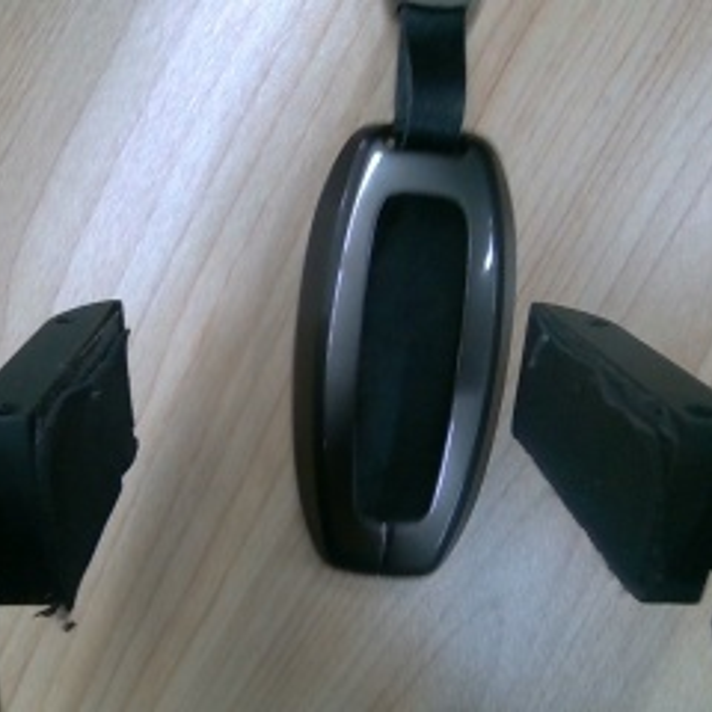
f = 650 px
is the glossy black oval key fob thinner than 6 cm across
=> yes
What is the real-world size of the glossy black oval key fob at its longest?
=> Around 8.4 cm long.
